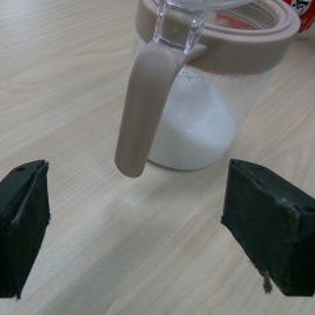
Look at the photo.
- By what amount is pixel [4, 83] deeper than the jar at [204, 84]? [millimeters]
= 73
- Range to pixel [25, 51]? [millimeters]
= 250
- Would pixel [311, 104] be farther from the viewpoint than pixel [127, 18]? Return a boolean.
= False
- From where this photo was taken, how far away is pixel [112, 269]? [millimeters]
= 141
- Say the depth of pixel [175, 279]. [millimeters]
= 146
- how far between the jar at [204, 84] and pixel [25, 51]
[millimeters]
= 191
